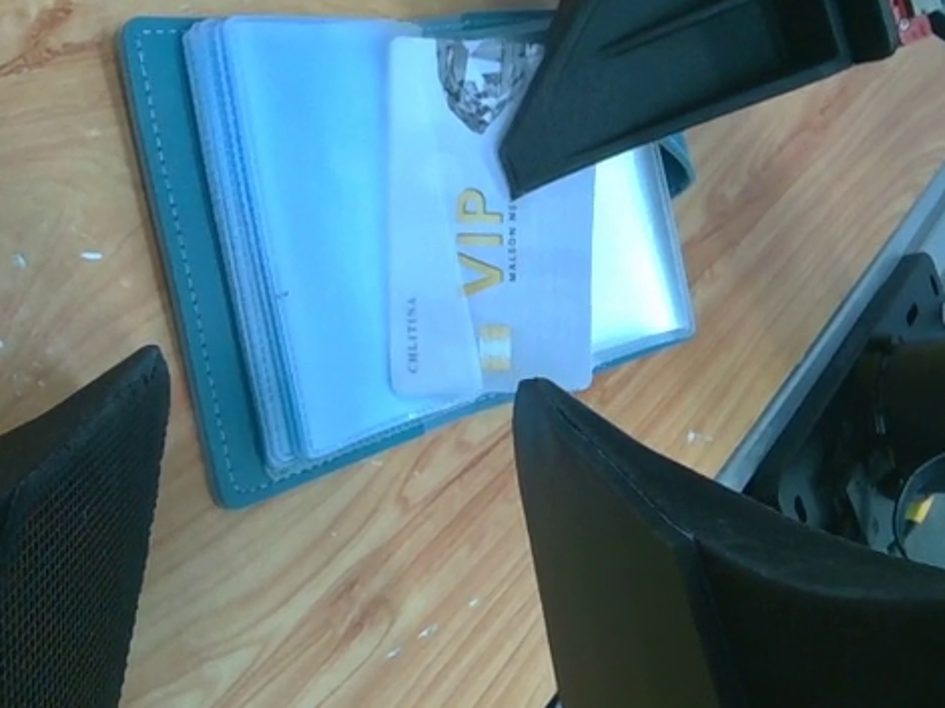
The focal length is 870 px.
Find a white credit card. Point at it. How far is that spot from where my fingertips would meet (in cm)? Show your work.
Where the fingertips would meet: at (342, 395), depth ≈ 14.9 cm
White credit card: at (516, 243), depth ≈ 21.6 cm
Forward = object depth - fingertip depth = 21.6 - 14.9 = 6.7 cm
Right of the fingertips ≈ 4.3 cm
Down from the fingertips ≈ -2.9 cm
Straight-line distance = √(forward² + right² + down²) = √(6.7² + 4.3² + (-2.9)²) = 8.5 cm
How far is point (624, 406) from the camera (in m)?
0.269
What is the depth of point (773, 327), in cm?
33.2
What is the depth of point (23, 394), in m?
0.160
